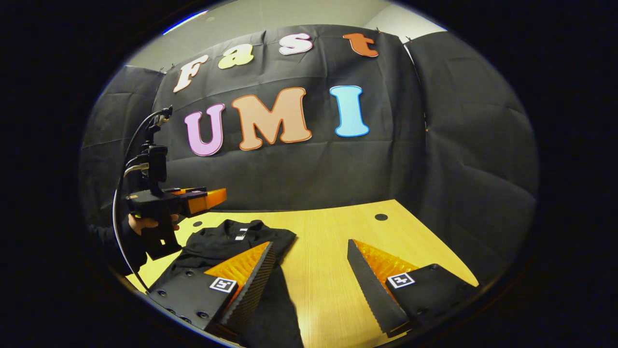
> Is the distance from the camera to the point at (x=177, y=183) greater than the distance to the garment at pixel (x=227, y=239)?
Yes.
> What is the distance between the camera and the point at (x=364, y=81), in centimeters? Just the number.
57.3
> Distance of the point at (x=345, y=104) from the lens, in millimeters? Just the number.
621
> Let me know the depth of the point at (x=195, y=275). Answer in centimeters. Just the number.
6.5
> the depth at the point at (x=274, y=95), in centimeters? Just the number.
62.3
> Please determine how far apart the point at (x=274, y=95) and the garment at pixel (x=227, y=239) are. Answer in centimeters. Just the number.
73.8
